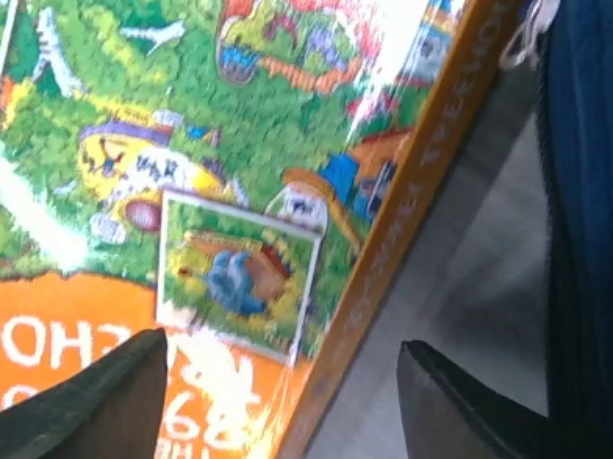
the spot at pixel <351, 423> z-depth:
18.1 cm
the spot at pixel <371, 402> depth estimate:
17.3 cm
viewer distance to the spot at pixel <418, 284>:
15.3 cm
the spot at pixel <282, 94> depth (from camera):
12.8 cm
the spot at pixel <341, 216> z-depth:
13.7 cm
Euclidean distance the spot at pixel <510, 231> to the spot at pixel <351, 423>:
8.1 cm
